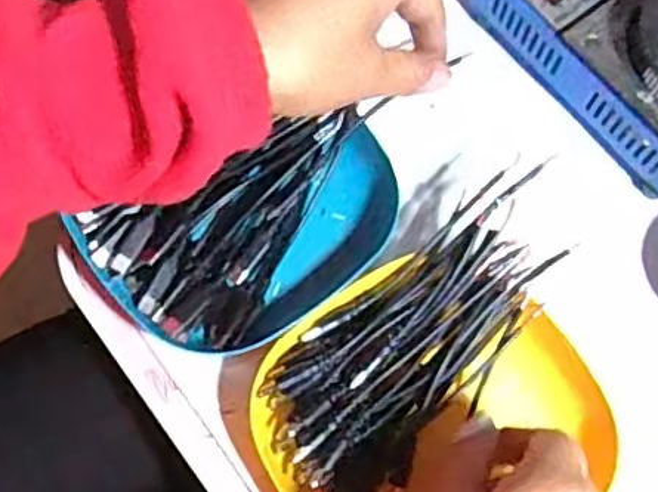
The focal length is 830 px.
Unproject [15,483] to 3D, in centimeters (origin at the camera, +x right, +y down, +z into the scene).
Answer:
(-18.5, 14.1, 48.0)

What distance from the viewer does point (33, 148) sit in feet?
1.034

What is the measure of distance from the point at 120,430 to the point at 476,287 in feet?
0.818

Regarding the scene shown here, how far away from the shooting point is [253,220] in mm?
395

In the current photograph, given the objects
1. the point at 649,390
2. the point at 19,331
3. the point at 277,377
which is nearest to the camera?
the point at 277,377

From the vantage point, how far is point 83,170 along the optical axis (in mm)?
325

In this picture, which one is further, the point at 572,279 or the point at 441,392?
the point at 572,279

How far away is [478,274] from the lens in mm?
367

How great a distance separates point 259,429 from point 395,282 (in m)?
0.089

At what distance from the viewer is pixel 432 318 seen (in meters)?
0.364

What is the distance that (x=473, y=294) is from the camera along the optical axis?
14.40 inches

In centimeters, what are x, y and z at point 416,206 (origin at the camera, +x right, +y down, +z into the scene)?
(4.4, -2.0, 41.9)

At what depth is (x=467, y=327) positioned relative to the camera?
14.39 inches

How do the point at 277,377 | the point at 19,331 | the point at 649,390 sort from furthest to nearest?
1. the point at 19,331
2. the point at 649,390
3. the point at 277,377

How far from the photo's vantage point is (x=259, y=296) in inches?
15.41

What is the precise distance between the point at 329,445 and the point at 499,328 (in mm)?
91

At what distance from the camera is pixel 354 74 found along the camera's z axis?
331mm

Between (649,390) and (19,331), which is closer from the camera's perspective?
(649,390)

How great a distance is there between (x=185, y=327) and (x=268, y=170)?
0.279 feet

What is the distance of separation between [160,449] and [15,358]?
0.336 ft

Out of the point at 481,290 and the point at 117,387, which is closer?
the point at 481,290

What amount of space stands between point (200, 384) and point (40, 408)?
16.2 centimetres

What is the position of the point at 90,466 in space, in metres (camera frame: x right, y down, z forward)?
(-0.143, 0.133, 0.491)
